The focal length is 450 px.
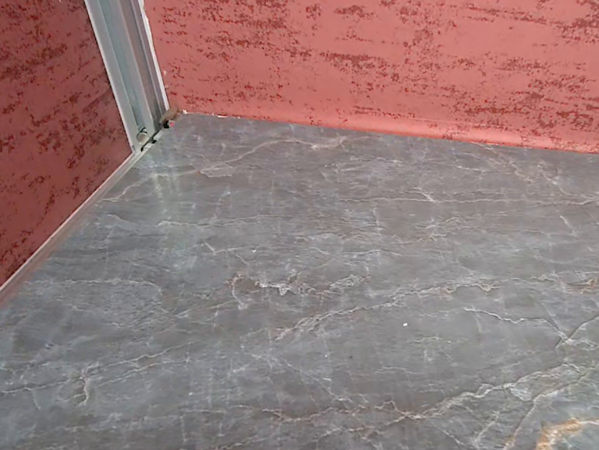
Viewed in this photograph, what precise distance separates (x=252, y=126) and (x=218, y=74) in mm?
72

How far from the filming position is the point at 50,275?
30.9 cm

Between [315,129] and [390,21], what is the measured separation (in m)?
0.110

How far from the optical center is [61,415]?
233 millimetres

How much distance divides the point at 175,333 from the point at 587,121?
389mm

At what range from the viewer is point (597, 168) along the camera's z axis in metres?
0.361

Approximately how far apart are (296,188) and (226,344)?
0.145 metres

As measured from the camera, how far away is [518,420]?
0.204 metres

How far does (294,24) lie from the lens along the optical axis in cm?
42.9

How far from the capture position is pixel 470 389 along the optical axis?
219mm

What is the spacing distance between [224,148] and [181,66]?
119 millimetres

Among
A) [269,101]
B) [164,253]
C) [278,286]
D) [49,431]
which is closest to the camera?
[49,431]

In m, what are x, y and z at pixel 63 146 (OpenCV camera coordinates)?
(-0.195, -0.060, 0.426)

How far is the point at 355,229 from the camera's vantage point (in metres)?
0.324

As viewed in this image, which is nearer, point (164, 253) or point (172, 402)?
point (172, 402)

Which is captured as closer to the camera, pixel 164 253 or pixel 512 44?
pixel 164 253

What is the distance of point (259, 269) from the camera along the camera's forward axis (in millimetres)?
300

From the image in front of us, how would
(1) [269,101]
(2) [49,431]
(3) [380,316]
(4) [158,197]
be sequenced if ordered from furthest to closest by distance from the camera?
(1) [269,101]
(4) [158,197]
(3) [380,316]
(2) [49,431]

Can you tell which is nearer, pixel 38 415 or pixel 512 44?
pixel 38 415

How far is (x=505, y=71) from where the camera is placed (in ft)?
1.294

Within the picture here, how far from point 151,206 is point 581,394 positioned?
1.002 ft

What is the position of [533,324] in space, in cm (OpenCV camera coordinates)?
(13.6, 5.4, 24.6)

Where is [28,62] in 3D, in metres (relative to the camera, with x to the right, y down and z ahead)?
(-0.199, -0.112, 0.386)
